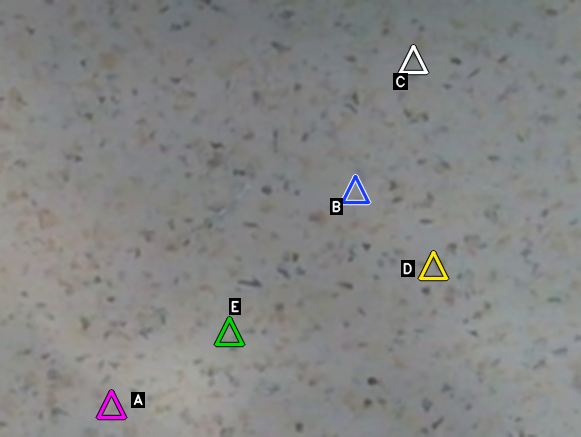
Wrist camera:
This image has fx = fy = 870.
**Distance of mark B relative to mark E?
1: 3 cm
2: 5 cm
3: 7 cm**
2

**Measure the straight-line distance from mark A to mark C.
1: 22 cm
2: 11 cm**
2

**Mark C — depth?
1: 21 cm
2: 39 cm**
1

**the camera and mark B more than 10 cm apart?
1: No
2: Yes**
2

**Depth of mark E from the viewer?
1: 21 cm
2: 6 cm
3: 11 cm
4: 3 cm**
1

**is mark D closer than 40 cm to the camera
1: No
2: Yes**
2

